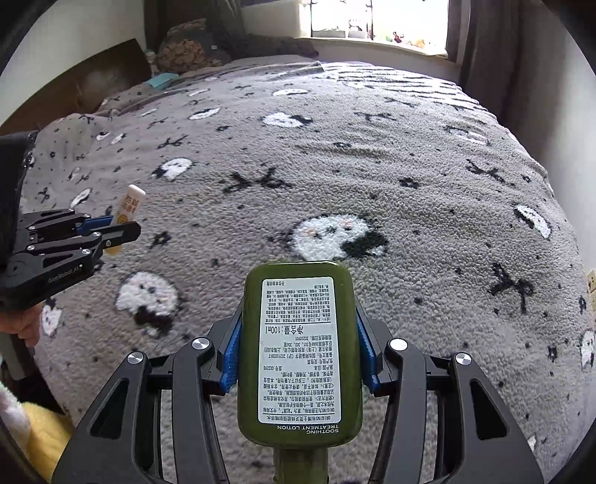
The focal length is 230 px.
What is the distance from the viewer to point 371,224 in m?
0.23

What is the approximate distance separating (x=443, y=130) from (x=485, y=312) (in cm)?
37.2

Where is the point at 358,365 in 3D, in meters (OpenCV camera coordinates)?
(0.023, 0.045, 0.075)

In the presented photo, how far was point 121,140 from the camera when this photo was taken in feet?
1.67

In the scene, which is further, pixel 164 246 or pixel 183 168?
pixel 183 168

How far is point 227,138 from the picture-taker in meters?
0.38

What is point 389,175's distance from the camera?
27.7 centimetres

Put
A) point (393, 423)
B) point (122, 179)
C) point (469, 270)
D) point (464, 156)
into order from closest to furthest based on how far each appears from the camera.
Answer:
point (393, 423) → point (469, 270) → point (464, 156) → point (122, 179)

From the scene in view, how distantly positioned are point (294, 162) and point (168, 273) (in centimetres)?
21.8

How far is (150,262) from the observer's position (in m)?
0.23

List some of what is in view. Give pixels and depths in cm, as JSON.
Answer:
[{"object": "tube", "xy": [130, 203], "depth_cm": 16.0}, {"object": "flat olive-green lotion bottle", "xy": [298, 354], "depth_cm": 7.7}]

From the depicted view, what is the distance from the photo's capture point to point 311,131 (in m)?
0.36

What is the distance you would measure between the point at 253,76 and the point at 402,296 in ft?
2.96

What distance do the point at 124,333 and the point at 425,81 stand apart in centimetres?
116.2

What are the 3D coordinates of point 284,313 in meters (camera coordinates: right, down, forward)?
(-0.005, 0.027, 0.087)

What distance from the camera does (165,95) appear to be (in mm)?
740

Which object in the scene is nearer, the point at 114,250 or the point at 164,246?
the point at 114,250

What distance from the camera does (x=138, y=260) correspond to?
23.3 centimetres
